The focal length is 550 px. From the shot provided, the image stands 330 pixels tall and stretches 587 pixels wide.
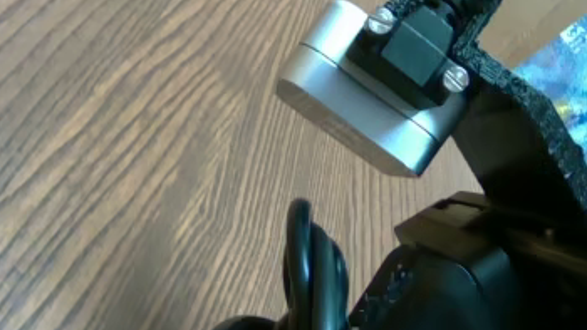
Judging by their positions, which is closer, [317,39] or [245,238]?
[317,39]

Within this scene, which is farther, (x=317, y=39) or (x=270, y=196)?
(x=270, y=196)

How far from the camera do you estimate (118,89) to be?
28.9cm

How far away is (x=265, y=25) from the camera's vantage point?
438 mm

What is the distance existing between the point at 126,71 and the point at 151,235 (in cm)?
10.2

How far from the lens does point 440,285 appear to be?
0.366 ft

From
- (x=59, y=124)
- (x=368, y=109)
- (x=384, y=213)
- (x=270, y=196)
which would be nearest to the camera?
(x=368, y=109)

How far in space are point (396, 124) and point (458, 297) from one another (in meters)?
0.039

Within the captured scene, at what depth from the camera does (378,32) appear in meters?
0.111

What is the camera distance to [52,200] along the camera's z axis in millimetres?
226

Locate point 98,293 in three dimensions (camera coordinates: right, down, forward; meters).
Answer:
(-0.076, 0.051, 0.213)

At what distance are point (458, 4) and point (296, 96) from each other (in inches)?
1.52

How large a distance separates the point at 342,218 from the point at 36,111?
7.39 inches

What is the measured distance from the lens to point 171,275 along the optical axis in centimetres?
24.1

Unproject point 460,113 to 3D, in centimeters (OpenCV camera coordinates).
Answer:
(3.7, -1.1, 11.9)

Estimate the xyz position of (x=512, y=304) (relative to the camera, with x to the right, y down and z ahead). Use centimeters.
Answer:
(4.6, 2.9, 10.9)

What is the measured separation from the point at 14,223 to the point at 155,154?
82 mm

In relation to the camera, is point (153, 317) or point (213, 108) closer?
point (153, 317)

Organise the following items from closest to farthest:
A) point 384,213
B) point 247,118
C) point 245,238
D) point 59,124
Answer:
point 59,124 → point 245,238 → point 247,118 → point 384,213

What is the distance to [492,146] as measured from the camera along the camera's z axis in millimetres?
129

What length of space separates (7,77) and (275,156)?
153 millimetres

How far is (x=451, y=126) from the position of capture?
0.120 metres

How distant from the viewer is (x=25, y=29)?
0.273 m
